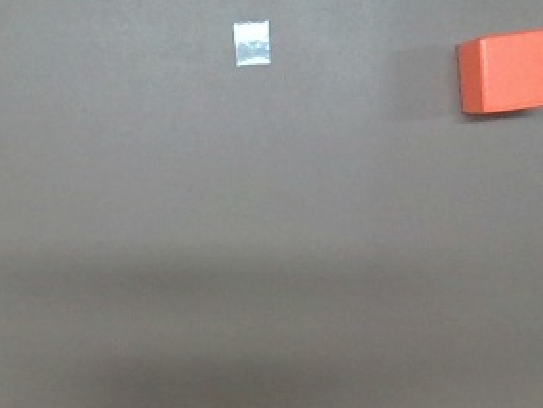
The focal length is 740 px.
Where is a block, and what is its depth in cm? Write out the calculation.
Location: (507, 71)
Opposite edges: (503, 33), (513, 108)
Apparent size = √((513 - 503)² + (108 - 33)²) = 76 px
Physical size ≈ 4.9 cm
Distance from the camera = focal length × physical size / apparent size = 740 × 4.9 / 76 = 47.7 cm
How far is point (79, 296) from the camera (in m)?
0.563
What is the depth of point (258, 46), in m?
0.525
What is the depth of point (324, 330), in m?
0.567
